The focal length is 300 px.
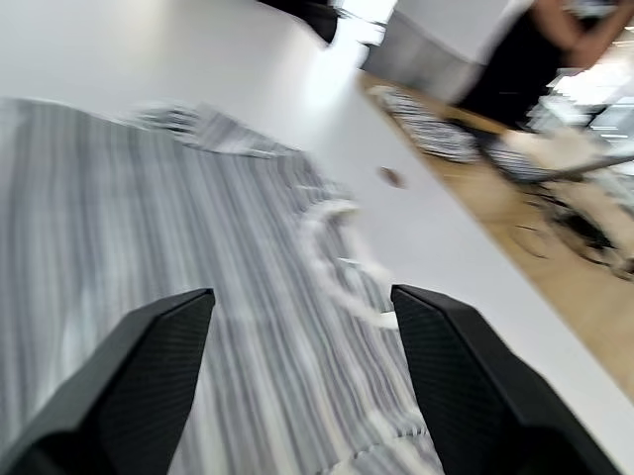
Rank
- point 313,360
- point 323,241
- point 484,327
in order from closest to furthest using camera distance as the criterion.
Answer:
point 484,327, point 313,360, point 323,241

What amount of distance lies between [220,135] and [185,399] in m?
0.267

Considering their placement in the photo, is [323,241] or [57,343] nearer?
[57,343]

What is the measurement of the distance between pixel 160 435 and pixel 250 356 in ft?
0.345

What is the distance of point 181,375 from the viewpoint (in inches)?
3.12

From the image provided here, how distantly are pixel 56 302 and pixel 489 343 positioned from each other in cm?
18.8

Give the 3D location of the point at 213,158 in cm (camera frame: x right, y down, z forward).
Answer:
(-8.9, -8.8, 26.6)

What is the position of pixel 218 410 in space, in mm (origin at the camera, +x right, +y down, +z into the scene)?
(-48, 76, 151)

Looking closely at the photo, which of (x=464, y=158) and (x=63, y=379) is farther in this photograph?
(x=464, y=158)

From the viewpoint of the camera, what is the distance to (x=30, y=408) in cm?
12.4

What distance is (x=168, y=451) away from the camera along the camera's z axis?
0.072m

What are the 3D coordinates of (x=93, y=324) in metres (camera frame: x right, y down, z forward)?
(-0.111, 0.033, 0.152)

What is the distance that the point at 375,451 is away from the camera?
168mm

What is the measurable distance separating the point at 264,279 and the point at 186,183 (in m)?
0.101

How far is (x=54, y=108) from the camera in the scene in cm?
22.5

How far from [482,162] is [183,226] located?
1.961 feet

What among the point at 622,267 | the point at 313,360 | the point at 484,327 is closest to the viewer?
the point at 484,327

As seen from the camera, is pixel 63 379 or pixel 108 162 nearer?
pixel 63 379

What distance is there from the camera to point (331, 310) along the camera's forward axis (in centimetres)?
21.8

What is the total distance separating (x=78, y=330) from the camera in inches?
5.83

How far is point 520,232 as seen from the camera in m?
0.465

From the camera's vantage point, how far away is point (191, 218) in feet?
0.713

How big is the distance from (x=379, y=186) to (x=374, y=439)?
282 mm
